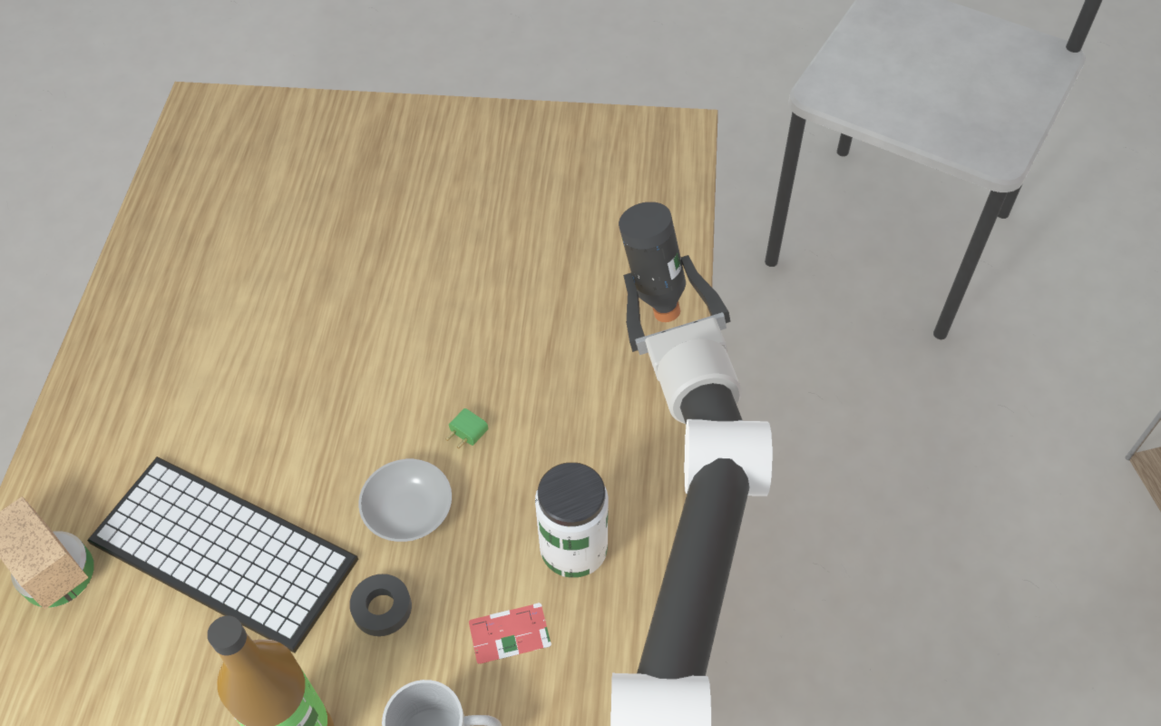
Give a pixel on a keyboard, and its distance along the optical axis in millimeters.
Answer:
(225, 553), 1346 millimeters

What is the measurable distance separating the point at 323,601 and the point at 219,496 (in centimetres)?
19.7

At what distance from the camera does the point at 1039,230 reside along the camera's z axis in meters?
2.48

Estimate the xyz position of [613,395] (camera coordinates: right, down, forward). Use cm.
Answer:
(4.3, 4.2, 148.5)

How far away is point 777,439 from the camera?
2.19 metres

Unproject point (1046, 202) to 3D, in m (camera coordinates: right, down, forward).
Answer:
(1.034, -0.356, 2.529)

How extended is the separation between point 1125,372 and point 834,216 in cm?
67.2

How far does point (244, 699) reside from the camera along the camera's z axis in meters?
1.05

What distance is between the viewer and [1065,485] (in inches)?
83.71

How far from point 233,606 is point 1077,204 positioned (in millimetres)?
2032

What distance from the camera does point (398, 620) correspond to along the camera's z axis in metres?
1.29

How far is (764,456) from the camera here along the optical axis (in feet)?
3.33

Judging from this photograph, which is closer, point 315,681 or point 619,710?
point 619,710

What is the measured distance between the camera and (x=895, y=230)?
8.167 ft

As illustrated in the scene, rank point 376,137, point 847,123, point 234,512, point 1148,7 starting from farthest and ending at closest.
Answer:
point 1148,7
point 847,123
point 376,137
point 234,512

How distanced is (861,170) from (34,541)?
1.93 meters

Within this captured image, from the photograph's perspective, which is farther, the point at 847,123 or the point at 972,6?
the point at 972,6

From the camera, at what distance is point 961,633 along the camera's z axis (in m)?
1.97
